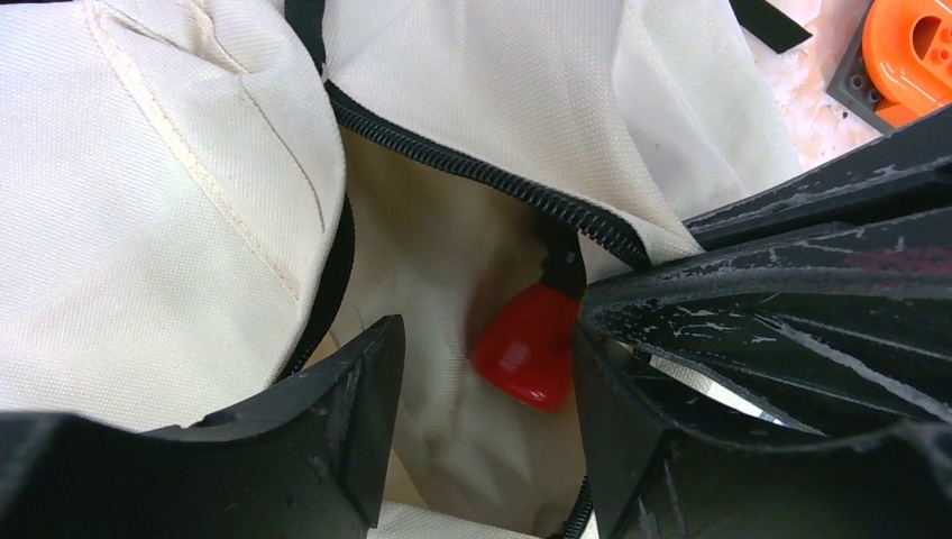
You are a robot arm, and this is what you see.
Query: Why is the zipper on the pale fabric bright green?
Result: It isn't green; it's black.
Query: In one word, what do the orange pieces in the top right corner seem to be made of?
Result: Plastic
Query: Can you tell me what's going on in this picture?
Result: Black gripper fingers reach into an open, zippered cream fabric bag that has a red object with a dark stem inside, with orange and grey plastic pieces off to the upper right.
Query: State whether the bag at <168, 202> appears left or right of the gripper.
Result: Left.
